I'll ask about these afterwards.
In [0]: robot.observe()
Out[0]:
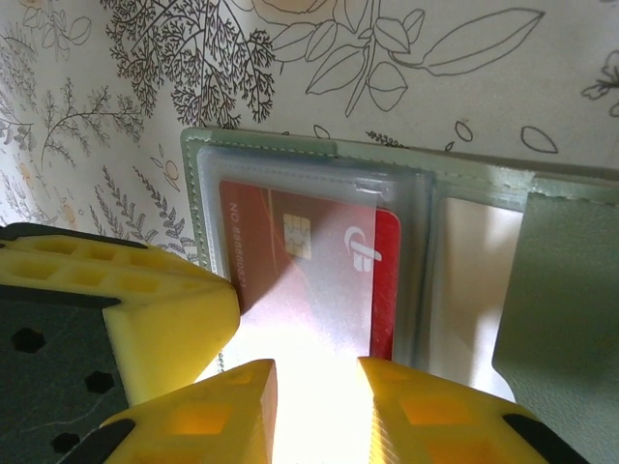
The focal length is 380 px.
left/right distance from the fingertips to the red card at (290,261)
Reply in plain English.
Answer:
The sideways correction needed to align the end effector with the red card at (290,261) is 7 mm to the left.
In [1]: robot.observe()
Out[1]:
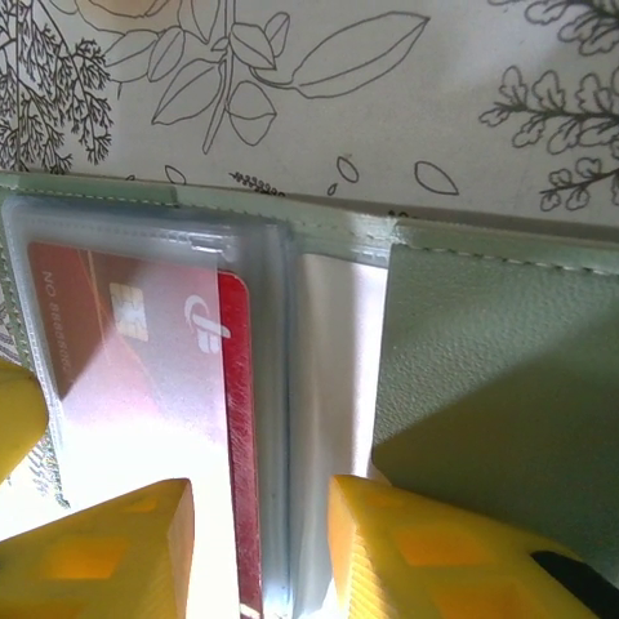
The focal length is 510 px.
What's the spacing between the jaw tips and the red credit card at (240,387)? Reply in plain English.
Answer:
Straight-line range from the fingertips to the red credit card at (240,387): 22 mm.
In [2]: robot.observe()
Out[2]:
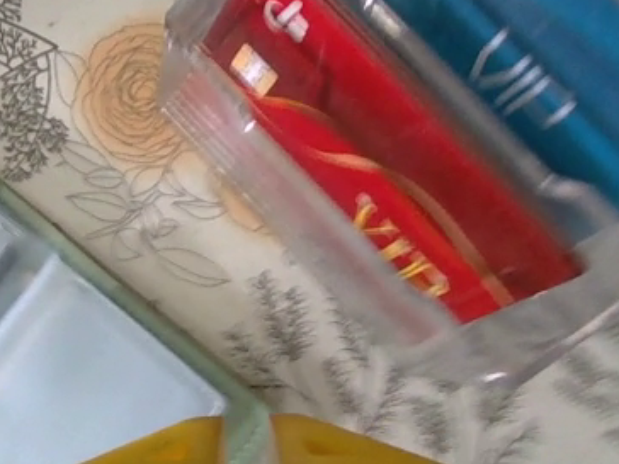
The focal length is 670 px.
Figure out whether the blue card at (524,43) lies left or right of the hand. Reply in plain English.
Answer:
The side of the gripper that the blue card at (524,43) is on is the right.
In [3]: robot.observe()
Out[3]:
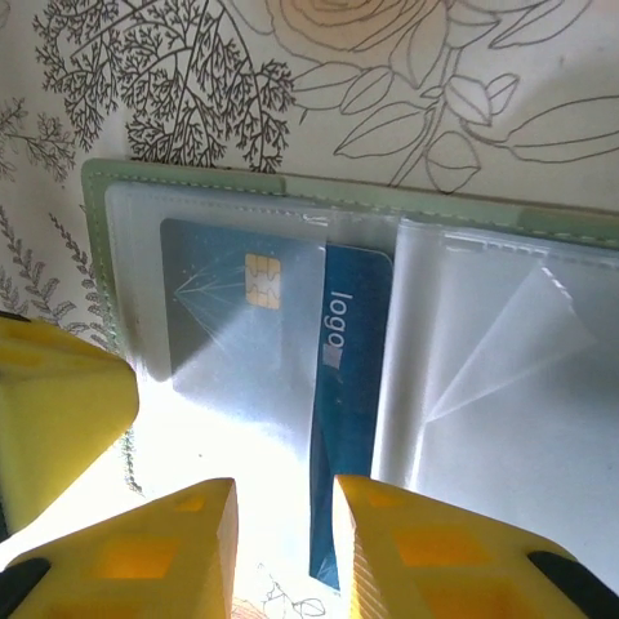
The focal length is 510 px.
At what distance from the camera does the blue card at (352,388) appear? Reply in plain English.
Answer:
From where the picture was taken, the blue card at (352,388) is about 107 mm away.
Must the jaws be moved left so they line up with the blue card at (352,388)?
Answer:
no
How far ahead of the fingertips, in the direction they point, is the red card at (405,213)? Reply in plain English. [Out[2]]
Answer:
Along the gripper's pointing direction, the red card at (405,213) lies ahead of the fingertips by 60 mm.
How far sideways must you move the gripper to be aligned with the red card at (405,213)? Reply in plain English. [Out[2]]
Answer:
The lateral move that lines the hand up with the red card at (405,213) is 36 mm to the right.
